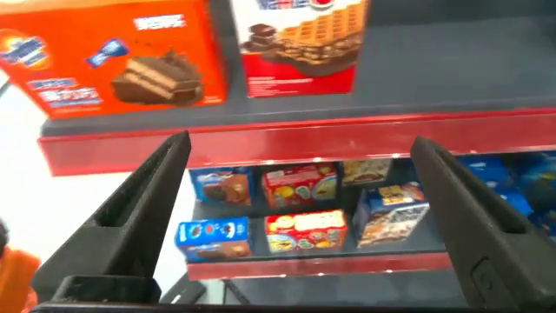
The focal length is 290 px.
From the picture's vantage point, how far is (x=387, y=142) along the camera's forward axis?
0.259 m

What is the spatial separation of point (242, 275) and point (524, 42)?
564mm

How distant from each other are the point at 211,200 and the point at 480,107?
0.533m

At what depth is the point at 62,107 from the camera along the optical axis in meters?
0.261

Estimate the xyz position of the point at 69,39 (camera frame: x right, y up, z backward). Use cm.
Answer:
(-15.7, 9.0, -21.2)

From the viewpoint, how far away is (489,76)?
0.863 ft

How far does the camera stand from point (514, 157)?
1.804 ft

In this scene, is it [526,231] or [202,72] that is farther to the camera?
[202,72]

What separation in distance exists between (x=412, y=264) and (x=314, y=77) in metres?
0.476

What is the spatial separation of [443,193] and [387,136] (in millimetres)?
163

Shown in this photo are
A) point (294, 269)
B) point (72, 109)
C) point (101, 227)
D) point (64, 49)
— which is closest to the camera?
point (101, 227)

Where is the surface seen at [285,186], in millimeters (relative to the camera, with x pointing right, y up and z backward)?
(14, -57, -589)

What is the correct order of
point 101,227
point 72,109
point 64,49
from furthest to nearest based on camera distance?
point 72,109 > point 64,49 > point 101,227

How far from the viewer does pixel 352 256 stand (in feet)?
1.831

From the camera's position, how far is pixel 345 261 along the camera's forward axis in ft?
1.845

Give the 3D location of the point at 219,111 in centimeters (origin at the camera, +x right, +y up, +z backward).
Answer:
(-5.4, 4.3, -26.0)

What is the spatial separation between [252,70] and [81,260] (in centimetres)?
20.2

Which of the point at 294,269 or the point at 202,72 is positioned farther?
the point at 294,269

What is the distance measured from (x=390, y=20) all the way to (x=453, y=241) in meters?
0.313

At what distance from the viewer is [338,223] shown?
518mm

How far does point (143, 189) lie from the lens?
9.3cm

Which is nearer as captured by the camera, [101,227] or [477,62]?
[101,227]

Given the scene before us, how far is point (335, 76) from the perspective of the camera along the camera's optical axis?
0.247 meters
